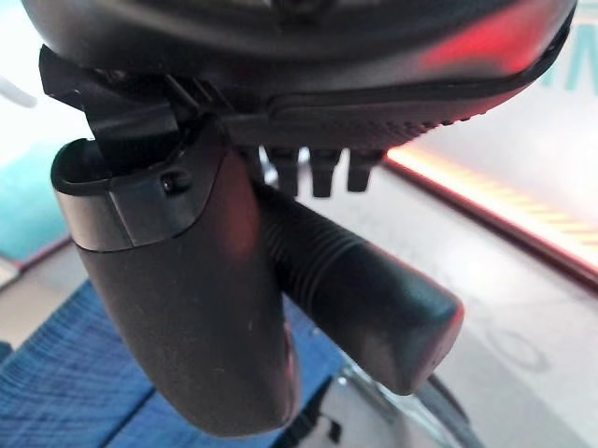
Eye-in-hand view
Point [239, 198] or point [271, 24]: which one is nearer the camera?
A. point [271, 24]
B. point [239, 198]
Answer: A
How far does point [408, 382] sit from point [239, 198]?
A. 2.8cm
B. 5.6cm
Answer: B
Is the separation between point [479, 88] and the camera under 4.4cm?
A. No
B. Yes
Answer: A
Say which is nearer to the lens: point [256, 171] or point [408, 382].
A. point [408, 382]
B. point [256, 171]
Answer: A
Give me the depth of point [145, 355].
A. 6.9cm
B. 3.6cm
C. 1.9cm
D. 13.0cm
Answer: A
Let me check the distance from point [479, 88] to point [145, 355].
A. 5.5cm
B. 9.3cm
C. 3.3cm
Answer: B
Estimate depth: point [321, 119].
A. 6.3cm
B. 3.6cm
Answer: A
